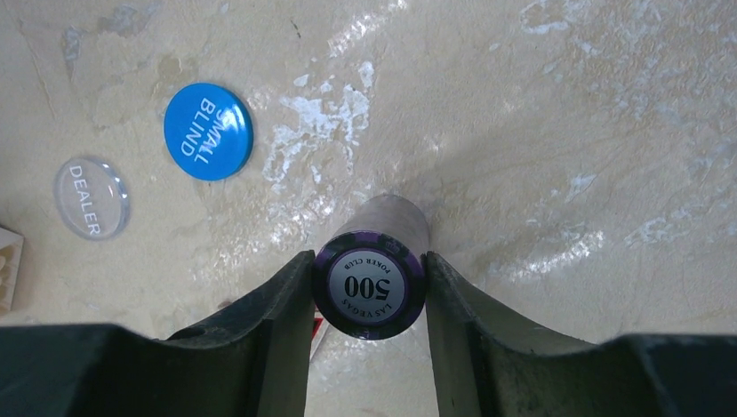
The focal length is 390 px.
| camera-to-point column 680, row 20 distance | 14.8 cm |
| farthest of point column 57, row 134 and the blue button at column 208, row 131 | point column 57, row 134 |
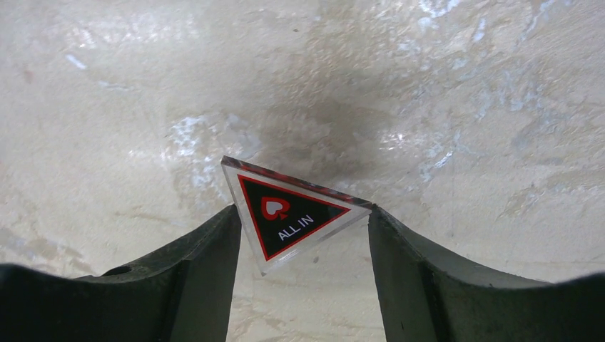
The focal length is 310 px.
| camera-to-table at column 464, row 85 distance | 14.2 cm |
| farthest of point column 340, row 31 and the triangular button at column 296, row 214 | the triangular button at column 296, row 214 |
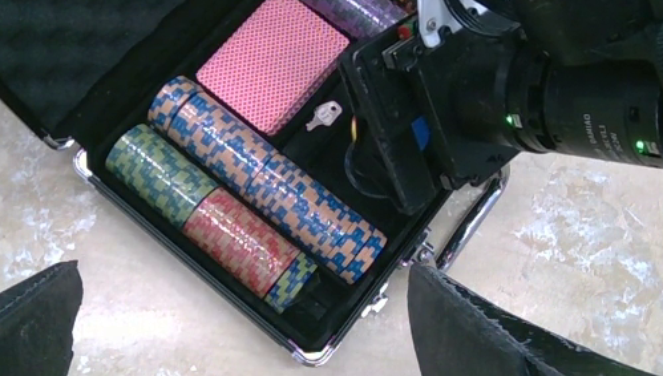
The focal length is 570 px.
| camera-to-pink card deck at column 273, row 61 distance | 40.6 cm |
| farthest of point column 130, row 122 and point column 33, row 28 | point column 130, row 122 |
